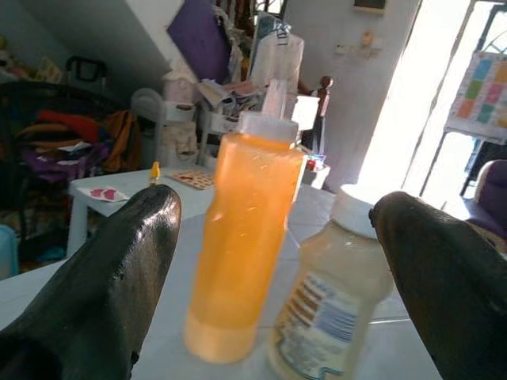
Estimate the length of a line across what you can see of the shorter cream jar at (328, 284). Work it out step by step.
Physical size ~ 5.3 cm
Edge pixels: (297, 274), (379, 302)
Size in pixels = sqrt((379 - 297)**2 + (302 - 274)**2) = 87 px
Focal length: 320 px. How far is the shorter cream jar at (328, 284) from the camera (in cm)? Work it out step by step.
Depth = focal length * physical size / size in pixels = 320 * 5.3 / 87 = 19.5 cm
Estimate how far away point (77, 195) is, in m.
1.102
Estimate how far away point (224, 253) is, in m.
0.205
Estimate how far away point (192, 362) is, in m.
0.210
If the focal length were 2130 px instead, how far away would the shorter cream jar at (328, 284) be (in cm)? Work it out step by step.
Depth = focal length * physical size / size in pixels = 2130 * 5.3 / 87 = 129.8 cm
